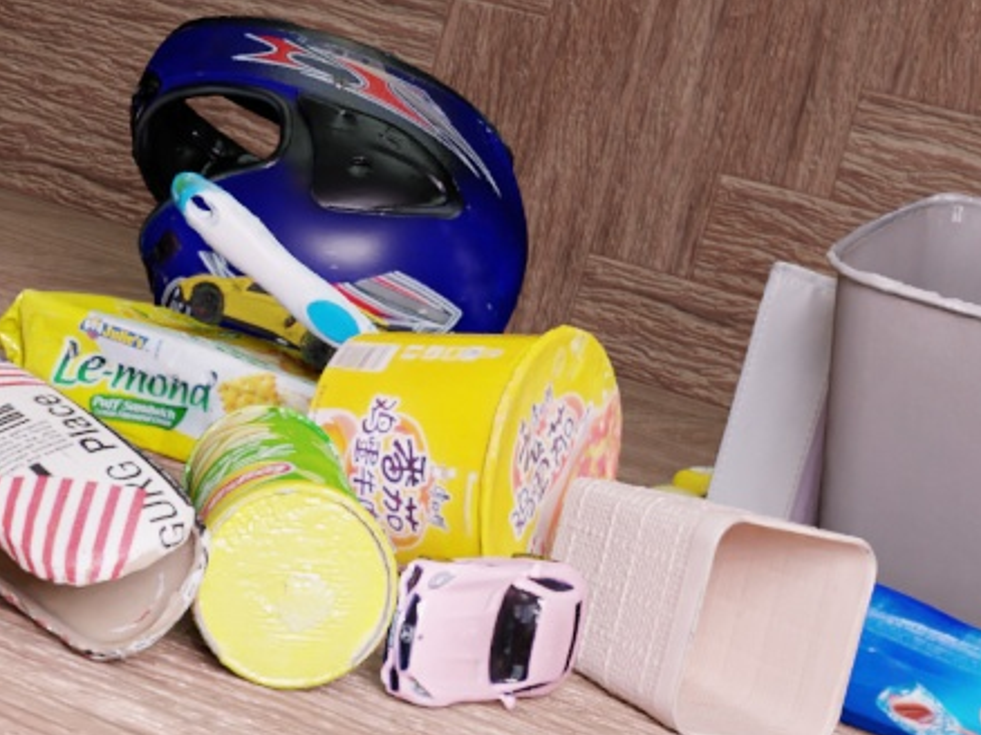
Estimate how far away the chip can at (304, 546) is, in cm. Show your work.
Edge pixels: (286, 406), (286, 689)
Real size across the line of sight: about 11.0 cm
Apparent size = 689 - 406 = 283 px
Focal length: about 2060 px
Depth = focal length * real size / apparent size = 2060 * 11.0 / 283 = 80.1 cm
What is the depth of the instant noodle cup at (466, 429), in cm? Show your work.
Edge pixels: (310, 415), (621, 415)
Real size across the line of sight: about 14.6 cm
Apparent size = 621 - 310 = 311 px
Depth = focal length * real size / apparent size = 2060 * 14.6 / 311 = 96.7 cm
